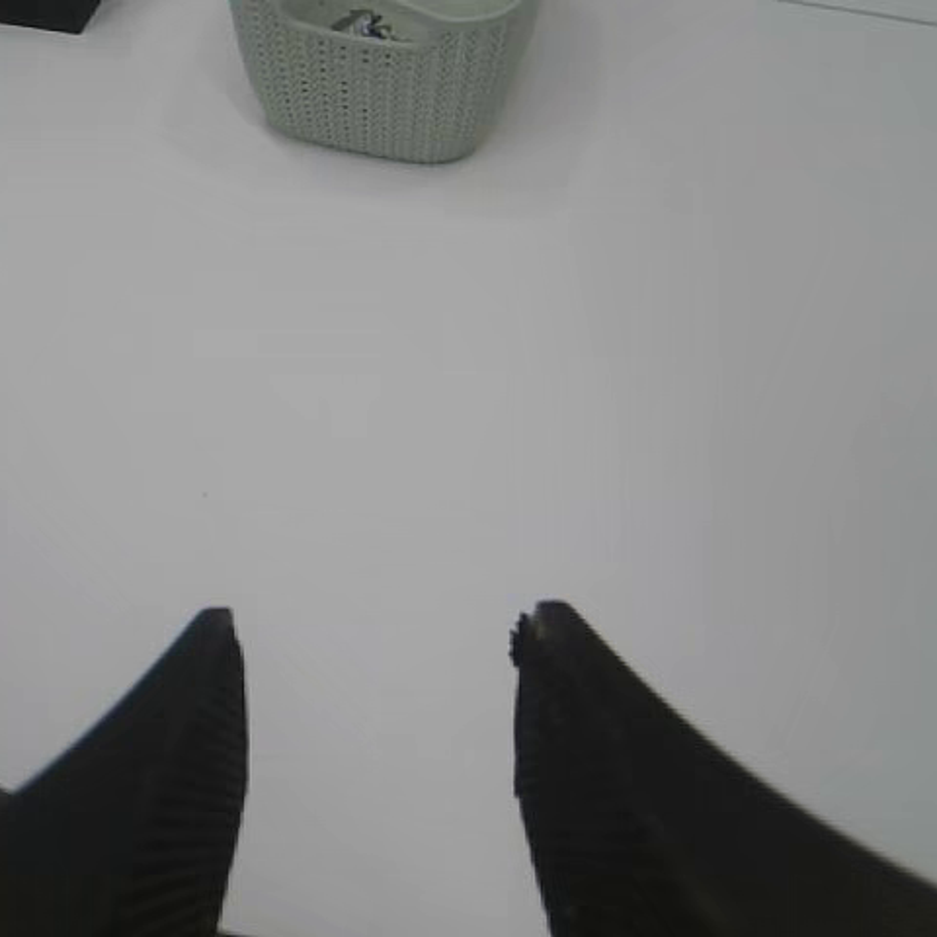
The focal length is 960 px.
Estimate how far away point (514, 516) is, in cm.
38.6
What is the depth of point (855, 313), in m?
0.46
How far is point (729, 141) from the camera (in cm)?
53.0
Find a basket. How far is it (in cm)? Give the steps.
Position in the image: (383, 88)
Endpoints: (250, 81), (510, 81)
Span in pixels = 510 - 250 = 260 px
Real span ~ 13.1 cm
Distance from the camera = focal length * real span / span in pixels = 960 * 13.1 / 260 = 48.4 cm
